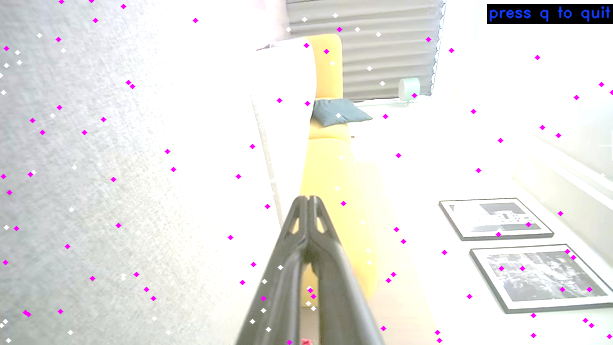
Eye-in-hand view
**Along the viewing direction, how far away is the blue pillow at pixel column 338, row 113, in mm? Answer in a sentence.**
Along the camera's viewing axis, the blue pillow at pixel column 338, row 113 is 1940 millimeters out.

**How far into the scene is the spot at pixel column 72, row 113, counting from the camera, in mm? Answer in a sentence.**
The spot at pixel column 72, row 113 is at a depth of 117 millimeters.

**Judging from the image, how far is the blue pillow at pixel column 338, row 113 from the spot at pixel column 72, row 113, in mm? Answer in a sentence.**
The spot at pixel column 72, row 113 lies at a distance from the blue pillow at pixel column 338, row 113 of about 1941 millimeters.

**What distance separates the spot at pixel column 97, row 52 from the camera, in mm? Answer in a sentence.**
The spot at pixel column 97, row 52 lies at roughly 131 millimeters from the camera.

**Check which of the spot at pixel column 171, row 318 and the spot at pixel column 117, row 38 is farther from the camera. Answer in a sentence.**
Of the spot at pixel column 171, row 318 and the spot at pixel column 117, row 38, the more remote from the camera is the spot at pixel column 171, row 318.

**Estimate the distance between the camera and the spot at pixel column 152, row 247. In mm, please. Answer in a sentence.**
The spot at pixel column 152, row 247 lies at roughly 166 millimeters from the camera.

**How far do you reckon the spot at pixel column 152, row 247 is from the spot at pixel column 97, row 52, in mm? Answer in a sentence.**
A string stretched from the spot at pixel column 152, row 247 to the spot at pixel column 97, row 52 would measure 128 millimeters.

